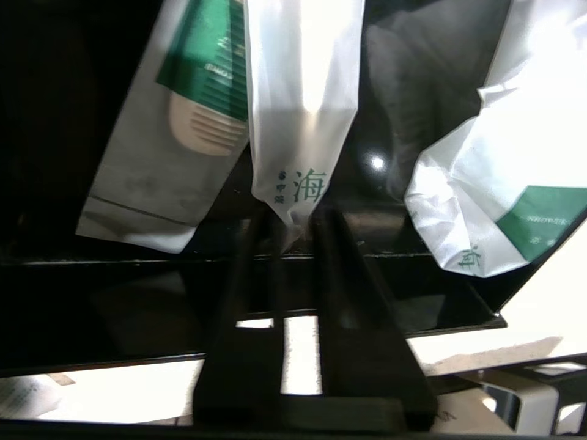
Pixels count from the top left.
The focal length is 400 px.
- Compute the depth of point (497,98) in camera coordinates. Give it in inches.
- 4.4 in
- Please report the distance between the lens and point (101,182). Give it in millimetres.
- 125 mm
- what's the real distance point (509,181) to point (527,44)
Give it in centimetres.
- 4.1 cm
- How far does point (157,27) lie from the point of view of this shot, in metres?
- 0.102 m
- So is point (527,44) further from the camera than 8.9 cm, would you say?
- yes
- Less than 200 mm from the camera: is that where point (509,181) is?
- yes
